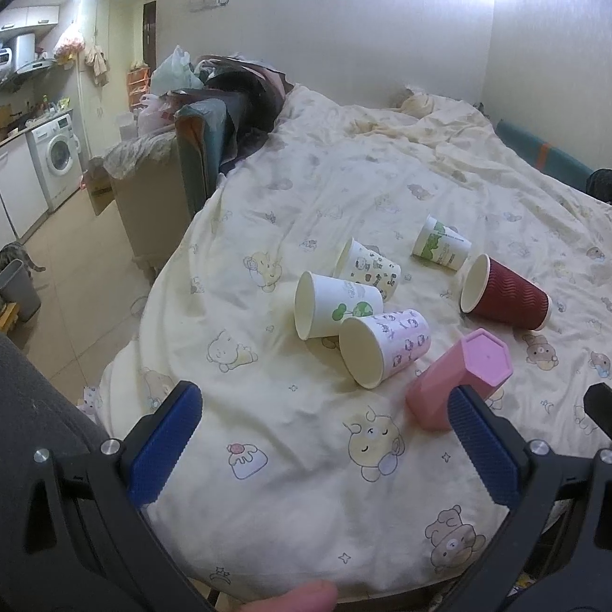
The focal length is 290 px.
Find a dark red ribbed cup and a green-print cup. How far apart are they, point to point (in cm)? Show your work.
Dark red ribbed cup: pixel (495, 294), depth ≈ 32.8 cm
Green-print cup: pixel (326, 300), depth ≈ 27.4 cm
Offset across the image ≈ 22.0 cm
Depth offset = 32.8 − 27.4 = 5.4 cm
Straight-line distance = √(offset across the image² + depth offset²) = √(22.0² + 5.4²) = 22.7 cm
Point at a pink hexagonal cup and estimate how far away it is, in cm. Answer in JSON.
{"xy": [477, 360], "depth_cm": 19.4}
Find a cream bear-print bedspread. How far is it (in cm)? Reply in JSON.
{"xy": [304, 474], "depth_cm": 19.3}
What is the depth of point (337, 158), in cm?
70.7
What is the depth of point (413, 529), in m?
0.173
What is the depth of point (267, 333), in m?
0.316
